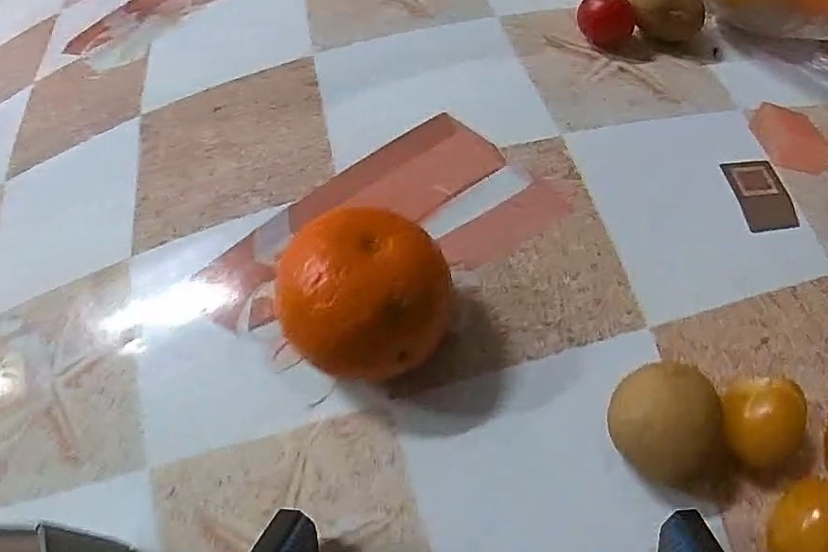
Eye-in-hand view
**Question:** Which side of the orange located at [363, 279] is the inner side, facing the tan round fruit located at [662, 412], in the image, right or left?
**Answer:** right

**Question:** Sweeping your eyes across the image from left to right, which do you reach first, the orange located at [363, 279] or the tan round fruit located at [662, 412]?
**Answer:** the orange

